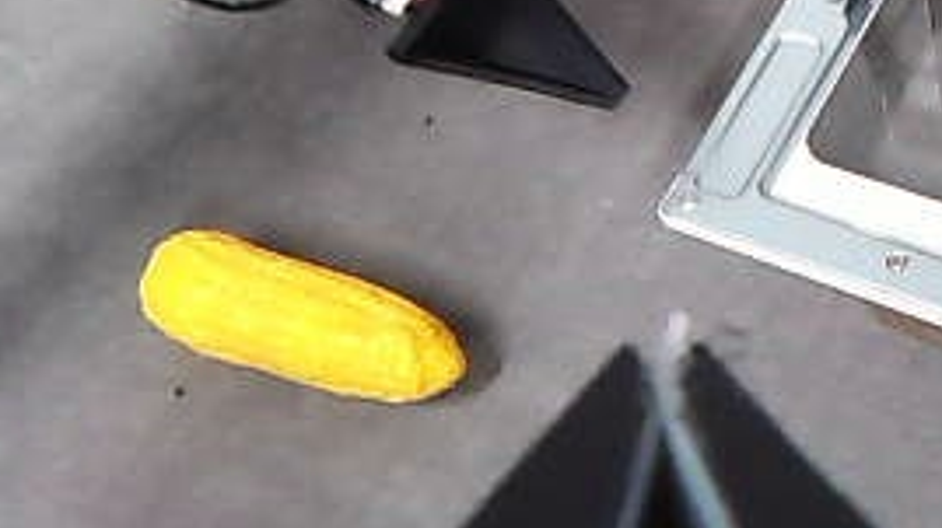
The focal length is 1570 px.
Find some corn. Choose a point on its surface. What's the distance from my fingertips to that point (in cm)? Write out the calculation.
Where the fingertips would meet: pixel (667, 383), depth ≈ 13.4 cm
Corn: pixel (257, 309), depth ≈ 56.0 cm
Ahead = object depth - fingertip depth = 56.0 - 13.4 = 42.6 cm
Right of the fingertips ≈ -14.6 cm
Down from the fingertips ≈ 5.6 cm
Distance = √(ahead² + right² + down²) = √(42.6² + (-14.6)² + 5.6²) = 45.4 cm
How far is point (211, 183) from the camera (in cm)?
64.9
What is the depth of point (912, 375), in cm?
52.9
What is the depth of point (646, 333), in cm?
56.2
